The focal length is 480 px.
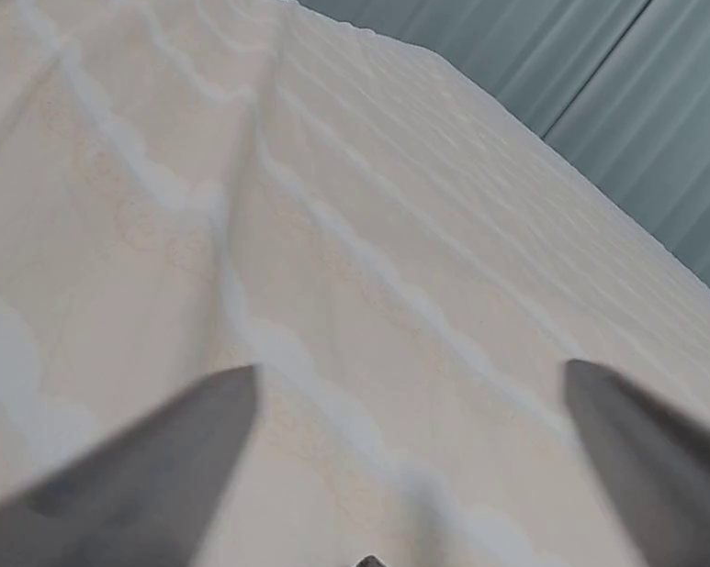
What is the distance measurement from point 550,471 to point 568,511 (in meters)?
0.02

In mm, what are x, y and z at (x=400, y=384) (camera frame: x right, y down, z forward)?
(14, 34, 162)

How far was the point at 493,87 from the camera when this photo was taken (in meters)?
1.22

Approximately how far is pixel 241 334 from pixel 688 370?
384 millimetres

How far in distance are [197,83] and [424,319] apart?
6.14 inches

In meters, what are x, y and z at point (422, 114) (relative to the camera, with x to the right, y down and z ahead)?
(0.070, -0.177, 0.475)

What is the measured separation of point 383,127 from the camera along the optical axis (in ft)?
1.16

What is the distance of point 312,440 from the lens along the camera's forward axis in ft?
0.42

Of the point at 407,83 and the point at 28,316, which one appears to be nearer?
the point at 28,316

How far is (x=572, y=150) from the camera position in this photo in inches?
46.59

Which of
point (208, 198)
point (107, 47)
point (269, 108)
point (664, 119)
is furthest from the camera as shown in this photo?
point (664, 119)

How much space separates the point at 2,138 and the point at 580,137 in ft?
4.31

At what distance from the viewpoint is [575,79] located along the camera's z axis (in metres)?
1.11

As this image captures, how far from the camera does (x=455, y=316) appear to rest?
0.21 m

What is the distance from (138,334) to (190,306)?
0.062 ft

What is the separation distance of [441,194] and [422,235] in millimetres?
79

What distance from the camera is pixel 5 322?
9.5 cm

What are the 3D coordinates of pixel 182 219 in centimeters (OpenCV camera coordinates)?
(-5.6, -1.9, 15.1)

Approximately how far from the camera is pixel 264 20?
0.37 meters

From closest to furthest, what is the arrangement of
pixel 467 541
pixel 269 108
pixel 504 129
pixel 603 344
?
1. pixel 467 541
2. pixel 269 108
3. pixel 603 344
4. pixel 504 129

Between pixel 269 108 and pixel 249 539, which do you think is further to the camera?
pixel 269 108

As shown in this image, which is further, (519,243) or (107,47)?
(519,243)

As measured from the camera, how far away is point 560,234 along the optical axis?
440 mm
